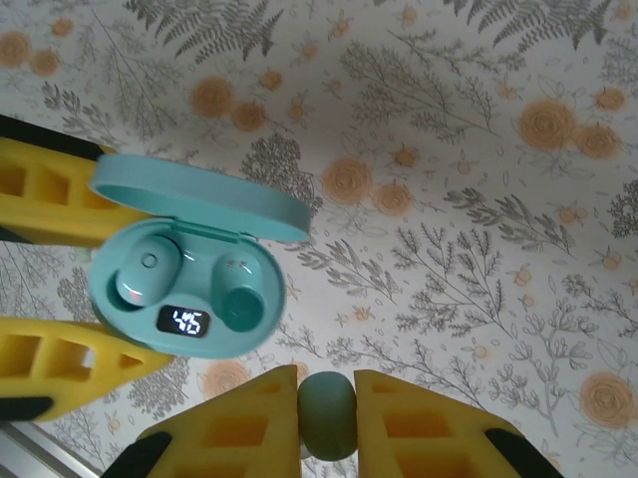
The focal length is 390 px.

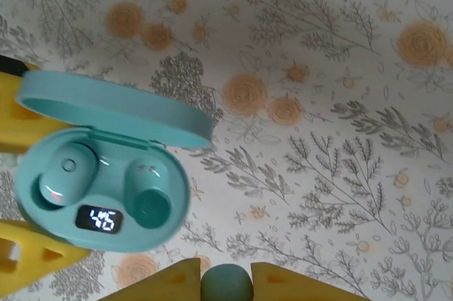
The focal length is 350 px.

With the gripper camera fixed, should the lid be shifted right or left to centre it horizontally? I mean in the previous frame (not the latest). Right.
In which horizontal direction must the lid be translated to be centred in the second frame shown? Right.
